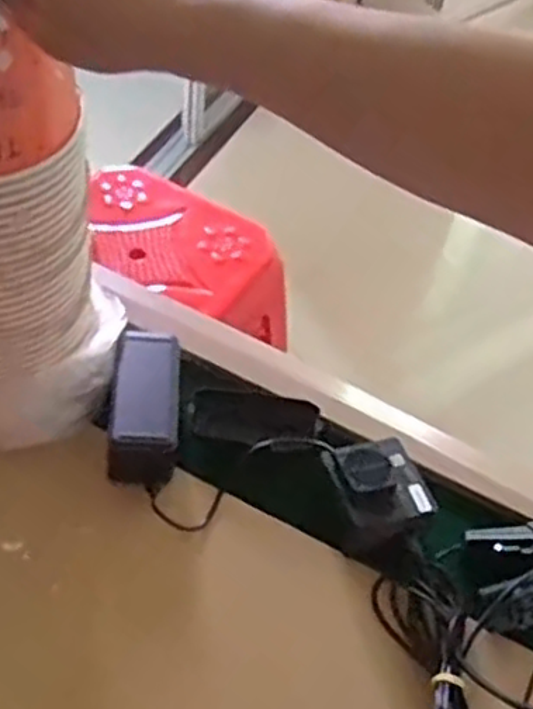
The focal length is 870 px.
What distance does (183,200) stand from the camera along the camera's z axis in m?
1.18

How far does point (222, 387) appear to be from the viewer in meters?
0.77

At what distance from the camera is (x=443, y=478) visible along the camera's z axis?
2.383 feet

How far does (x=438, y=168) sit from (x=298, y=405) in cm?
39.9

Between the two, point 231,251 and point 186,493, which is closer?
point 186,493

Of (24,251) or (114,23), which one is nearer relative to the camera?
(114,23)

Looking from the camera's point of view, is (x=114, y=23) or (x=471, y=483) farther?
(x=471, y=483)

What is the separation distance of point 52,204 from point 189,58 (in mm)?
201

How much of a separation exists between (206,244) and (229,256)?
0.128 feet

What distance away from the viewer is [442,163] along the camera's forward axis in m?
0.38

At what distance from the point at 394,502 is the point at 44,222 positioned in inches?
13.08

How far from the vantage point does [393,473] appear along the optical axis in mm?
687

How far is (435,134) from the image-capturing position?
1.225ft

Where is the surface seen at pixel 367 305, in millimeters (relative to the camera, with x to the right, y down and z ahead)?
(227, -108, 1967)

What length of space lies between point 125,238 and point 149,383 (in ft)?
1.50

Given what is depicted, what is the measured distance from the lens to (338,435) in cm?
73.9

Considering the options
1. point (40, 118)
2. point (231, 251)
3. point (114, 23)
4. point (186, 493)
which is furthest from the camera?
point (231, 251)

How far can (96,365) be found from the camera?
720mm

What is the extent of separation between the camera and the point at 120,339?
745 millimetres

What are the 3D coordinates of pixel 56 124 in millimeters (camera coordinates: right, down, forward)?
(-140, -153, 590)

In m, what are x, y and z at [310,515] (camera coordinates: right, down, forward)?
(0.035, 0.128, 0.687)

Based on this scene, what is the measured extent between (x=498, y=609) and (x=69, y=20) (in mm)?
492

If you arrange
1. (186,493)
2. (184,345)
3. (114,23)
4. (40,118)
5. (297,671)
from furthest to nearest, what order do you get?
(184,345) > (186,493) > (297,671) > (40,118) > (114,23)
